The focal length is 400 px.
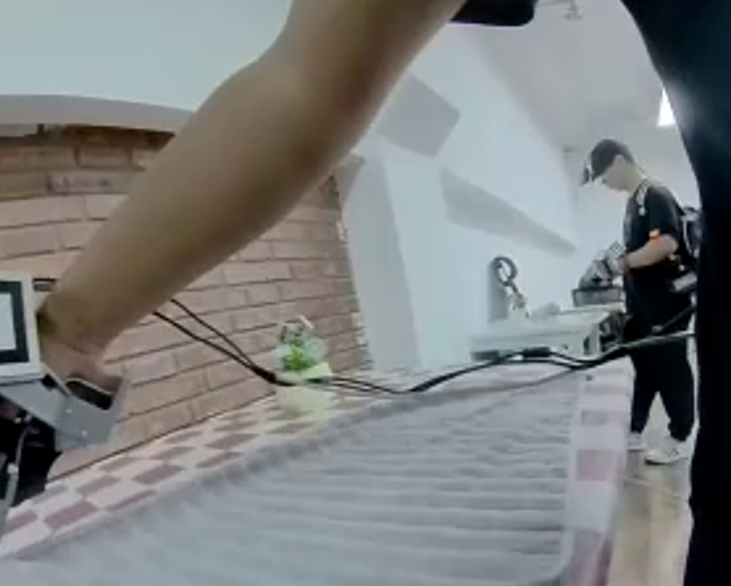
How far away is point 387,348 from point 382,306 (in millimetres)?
144

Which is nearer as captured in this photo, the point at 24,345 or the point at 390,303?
the point at 24,345

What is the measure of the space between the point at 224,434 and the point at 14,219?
1.901 ft

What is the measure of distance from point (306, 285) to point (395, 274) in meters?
0.301

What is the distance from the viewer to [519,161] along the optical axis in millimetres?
3175

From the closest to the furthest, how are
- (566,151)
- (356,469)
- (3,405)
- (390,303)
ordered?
(3,405)
(356,469)
(390,303)
(566,151)

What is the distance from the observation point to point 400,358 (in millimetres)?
1346

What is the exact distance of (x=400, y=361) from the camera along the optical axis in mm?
1345

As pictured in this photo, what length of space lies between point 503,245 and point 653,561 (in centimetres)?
228.4

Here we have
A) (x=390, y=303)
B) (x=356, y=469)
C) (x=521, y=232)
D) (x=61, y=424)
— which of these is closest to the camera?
(x=61, y=424)

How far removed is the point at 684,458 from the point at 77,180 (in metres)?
2.593

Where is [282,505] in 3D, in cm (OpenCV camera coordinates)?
(-7.2, 18.0, 30.2)

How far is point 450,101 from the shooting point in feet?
4.856

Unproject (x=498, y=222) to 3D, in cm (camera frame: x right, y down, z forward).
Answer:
(91.8, -52.3, 288.1)

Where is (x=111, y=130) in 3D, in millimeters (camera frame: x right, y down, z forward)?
(-542, -401, 833)

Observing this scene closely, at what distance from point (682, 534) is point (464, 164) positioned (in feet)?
6.206

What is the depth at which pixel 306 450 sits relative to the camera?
1.535ft

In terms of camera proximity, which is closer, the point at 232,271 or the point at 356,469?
the point at 356,469

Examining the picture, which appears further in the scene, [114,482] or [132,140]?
[132,140]

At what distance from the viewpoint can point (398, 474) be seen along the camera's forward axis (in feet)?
1.092

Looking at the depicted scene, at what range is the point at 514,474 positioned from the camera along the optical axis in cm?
31.0

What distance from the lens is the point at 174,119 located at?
33.70 inches

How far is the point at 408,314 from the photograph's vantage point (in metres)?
1.323
